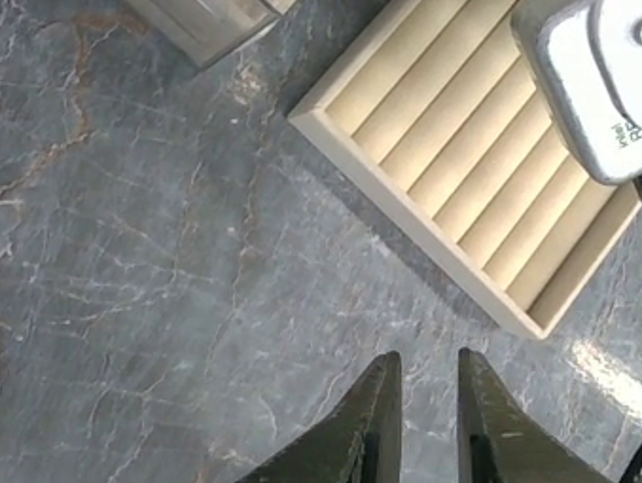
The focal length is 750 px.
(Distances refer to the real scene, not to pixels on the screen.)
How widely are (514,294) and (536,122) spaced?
73 mm

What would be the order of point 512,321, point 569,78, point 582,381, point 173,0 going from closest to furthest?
point 569,78 < point 173,0 < point 512,321 < point 582,381

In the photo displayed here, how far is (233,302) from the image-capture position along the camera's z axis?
0.283 meters

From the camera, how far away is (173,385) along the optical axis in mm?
279

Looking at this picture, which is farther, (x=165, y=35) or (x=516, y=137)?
(x=516, y=137)

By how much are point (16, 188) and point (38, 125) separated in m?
0.022

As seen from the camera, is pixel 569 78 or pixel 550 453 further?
pixel 569 78

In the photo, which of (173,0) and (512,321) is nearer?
(173,0)

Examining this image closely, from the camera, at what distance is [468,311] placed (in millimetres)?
316

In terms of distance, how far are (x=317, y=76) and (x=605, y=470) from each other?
23.3 cm

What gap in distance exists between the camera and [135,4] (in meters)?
0.255

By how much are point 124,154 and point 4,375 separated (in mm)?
83

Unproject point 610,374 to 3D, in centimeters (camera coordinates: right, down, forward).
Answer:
(14.1, 6.4, 34.4)

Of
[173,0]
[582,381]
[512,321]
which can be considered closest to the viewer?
[173,0]

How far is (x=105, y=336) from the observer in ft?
0.886

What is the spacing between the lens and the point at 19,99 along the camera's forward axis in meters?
0.257

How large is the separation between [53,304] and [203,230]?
0.181 ft

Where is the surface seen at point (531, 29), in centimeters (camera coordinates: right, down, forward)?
(4.2, -4.2, 14.6)

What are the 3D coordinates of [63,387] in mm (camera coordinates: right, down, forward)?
(-87, 50, 267)

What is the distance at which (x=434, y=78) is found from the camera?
0.946 feet

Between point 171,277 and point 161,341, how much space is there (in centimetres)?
2.3

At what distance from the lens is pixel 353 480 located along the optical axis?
0.085 m

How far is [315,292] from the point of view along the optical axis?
11.55 inches
